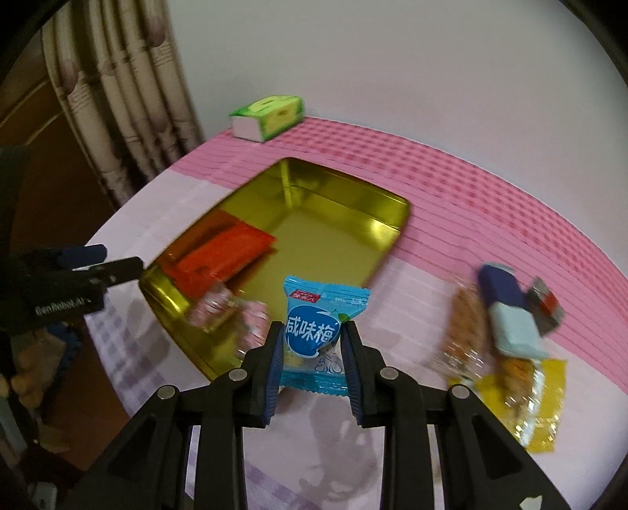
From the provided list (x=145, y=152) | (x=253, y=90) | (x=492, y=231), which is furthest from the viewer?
(x=145, y=152)

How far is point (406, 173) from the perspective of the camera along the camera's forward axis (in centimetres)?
33.5

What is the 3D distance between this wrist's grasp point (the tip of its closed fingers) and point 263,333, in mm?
60

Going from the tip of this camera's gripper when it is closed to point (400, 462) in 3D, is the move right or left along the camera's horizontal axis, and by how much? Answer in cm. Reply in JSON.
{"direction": "right", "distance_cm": 2.0}

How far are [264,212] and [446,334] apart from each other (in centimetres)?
24.7

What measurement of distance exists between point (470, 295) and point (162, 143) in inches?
38.06

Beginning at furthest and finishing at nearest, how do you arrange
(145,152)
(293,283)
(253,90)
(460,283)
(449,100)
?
(145,152)
(253,90)
(449,100)
(460,283)
(293,283)

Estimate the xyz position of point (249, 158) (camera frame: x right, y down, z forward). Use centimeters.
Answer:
(-11.1, -19.3, 39.0)

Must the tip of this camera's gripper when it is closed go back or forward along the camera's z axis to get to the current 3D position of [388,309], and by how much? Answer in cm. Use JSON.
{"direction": "forward", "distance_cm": 8.4}

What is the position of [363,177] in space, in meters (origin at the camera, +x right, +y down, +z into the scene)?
(0.074, -0.129, 0.330)

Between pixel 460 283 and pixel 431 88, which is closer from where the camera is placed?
pixel 460 283

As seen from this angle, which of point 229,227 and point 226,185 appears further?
point 226,185

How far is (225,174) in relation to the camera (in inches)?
14.35

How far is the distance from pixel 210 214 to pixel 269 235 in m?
0.07

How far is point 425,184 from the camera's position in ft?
1.04

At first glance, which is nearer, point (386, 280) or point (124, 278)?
point (124, 278)

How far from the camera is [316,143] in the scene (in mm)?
402

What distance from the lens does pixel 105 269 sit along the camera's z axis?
0.413 ft

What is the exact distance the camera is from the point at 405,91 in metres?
0.34

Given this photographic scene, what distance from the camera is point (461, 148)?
1.156 ft

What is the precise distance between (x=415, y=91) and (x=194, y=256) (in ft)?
1.47

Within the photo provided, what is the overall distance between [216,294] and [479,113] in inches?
18.85

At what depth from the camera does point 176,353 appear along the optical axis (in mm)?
198

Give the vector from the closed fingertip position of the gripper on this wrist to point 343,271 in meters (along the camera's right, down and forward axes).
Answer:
(0.030, -0.032, 0.110)

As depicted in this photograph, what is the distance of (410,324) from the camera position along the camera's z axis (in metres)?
0.20

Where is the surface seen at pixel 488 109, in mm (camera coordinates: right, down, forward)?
(302, -270, 263)
